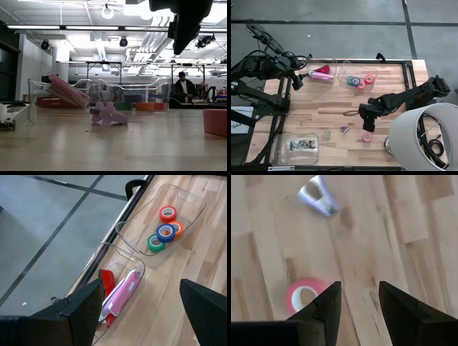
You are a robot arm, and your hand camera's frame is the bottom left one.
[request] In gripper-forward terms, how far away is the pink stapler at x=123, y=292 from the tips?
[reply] ~249mm
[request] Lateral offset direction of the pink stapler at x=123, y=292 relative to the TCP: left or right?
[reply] left
